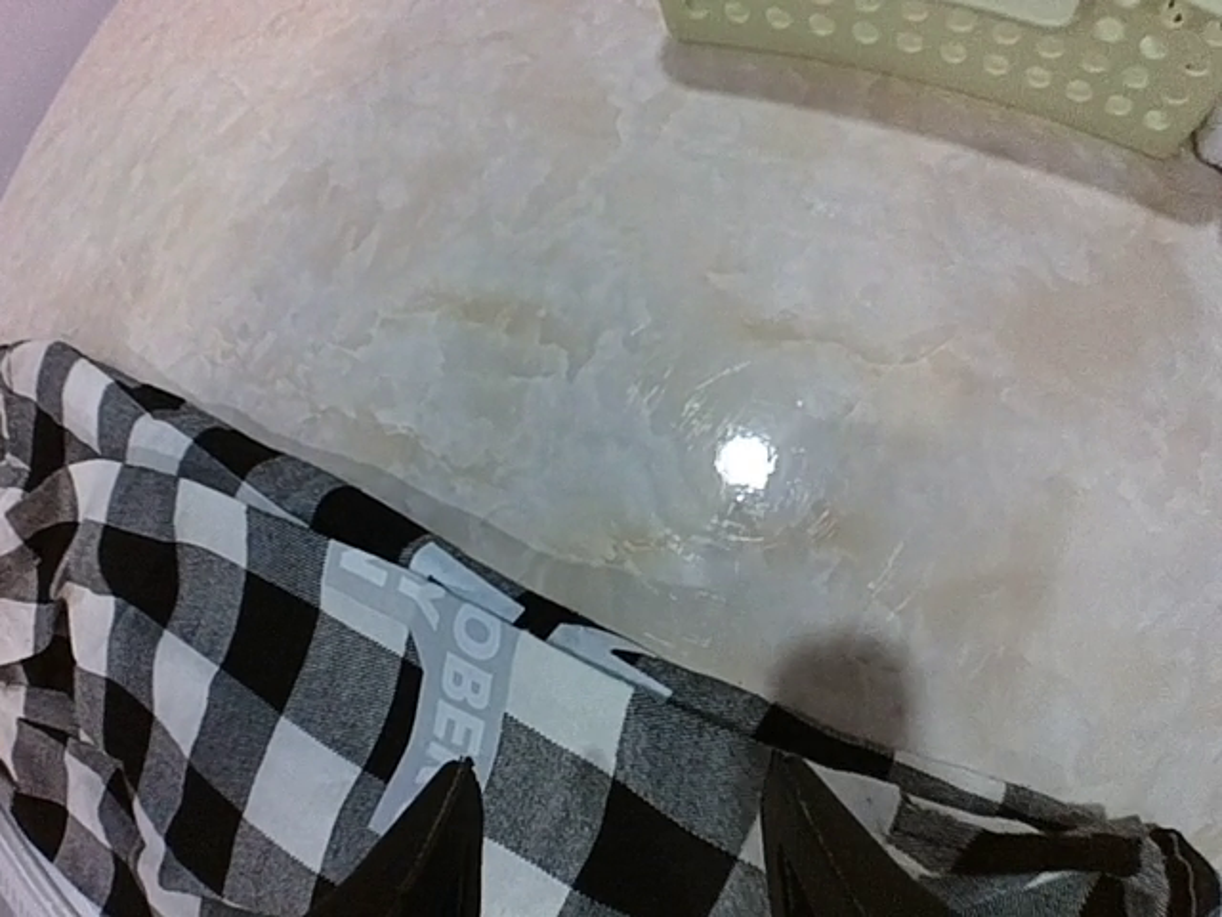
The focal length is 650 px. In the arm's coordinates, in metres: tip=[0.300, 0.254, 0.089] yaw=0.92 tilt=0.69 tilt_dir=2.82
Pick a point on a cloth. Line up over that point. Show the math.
Cloth: at (249, 658)
Going straight down, the gripper lands at: (677, 731)
Error right in the image ≈ -0.141 m
Error up in the image ≈ 0.009 m
Image right, in the arm's axes = (cos(yaw), sin(yaw)) = (cos(0.92), sin(0.92)) = (0.606, 0.796)
Image up, in the arm's axes = (-sin(yaw), cos(yaw)) = (-0.796, 0.606)
Move = error right × image right + error up × image up = -0.141 × (0.606, 0.796) + 0.009 × (-0.796, 0.606) = (-0.093, -0.107) m
Goal = tip + move = (0.300, 0.254) + (-0.093, -0.107) = (0.207, 0.147) m
Length of the move = √((-0.093)² + (-0.107)²) = 0.142 m
Lined up before moving (within 0.02 m)? 0.142 ≥ 0.02, so no
